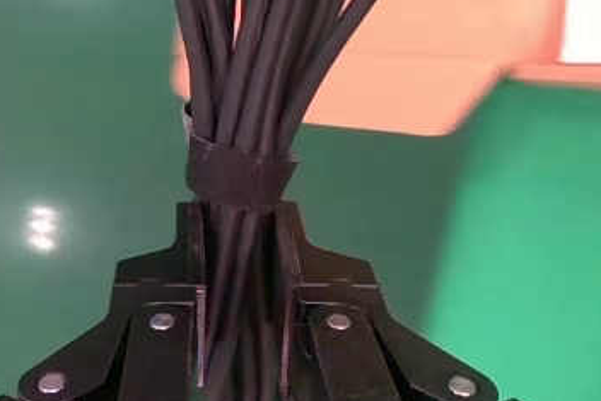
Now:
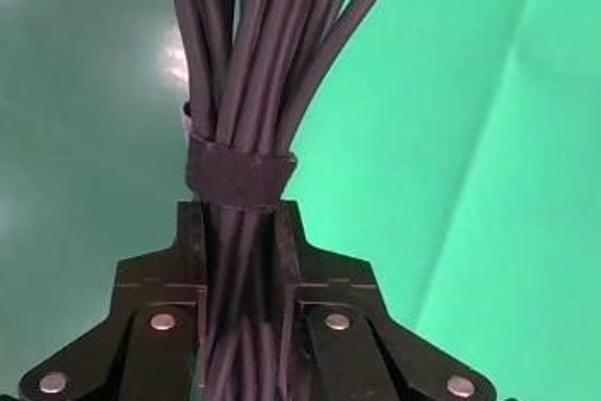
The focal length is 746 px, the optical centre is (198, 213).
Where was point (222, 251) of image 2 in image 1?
on the gripper
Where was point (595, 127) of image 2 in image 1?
out of view
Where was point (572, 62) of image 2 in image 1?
out of view
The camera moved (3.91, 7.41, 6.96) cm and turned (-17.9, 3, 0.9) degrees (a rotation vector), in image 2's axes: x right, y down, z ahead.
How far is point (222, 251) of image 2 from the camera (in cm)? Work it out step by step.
Match in image 1: it moves with the camera, so can't triangulate
Depth by eye ≈ 15.3 cm
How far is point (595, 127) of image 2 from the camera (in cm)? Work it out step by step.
Match in image 1: out of view, so can't triangulate
Depth by eye ≈ 33.2 cm
